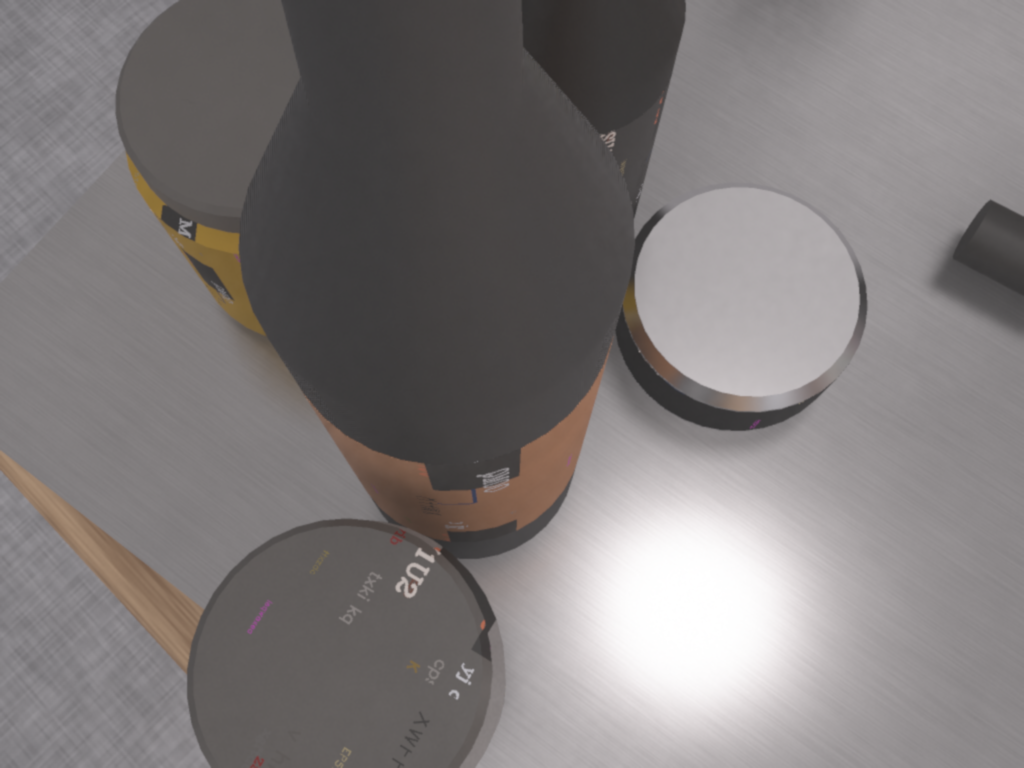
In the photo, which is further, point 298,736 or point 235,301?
point 235,301

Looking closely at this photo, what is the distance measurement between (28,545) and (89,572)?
0.067m

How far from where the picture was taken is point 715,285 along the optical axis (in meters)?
0.363

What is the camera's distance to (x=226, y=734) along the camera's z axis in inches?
8.73

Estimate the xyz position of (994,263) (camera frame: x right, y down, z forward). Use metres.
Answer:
(0.175, -0.044, 0.384)

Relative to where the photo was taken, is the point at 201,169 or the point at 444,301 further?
the point at 201,169

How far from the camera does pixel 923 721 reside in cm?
35.5

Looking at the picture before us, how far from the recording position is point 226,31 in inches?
12.26

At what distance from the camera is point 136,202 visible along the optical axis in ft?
1.345

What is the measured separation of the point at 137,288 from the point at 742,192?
0.741 ft

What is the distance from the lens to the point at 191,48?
310 mm

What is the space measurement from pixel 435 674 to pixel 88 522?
0.659ft

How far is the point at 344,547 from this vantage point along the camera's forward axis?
23.3cm

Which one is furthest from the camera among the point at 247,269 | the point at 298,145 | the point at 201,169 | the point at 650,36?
the point at 201,169

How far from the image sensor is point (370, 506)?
1.233 ft

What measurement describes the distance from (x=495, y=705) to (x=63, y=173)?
1.061 meters

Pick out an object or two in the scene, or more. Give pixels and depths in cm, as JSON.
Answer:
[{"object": "can", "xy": [740, 306], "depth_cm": 36.1}]

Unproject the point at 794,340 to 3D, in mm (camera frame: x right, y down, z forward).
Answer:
(95, -15, 358)
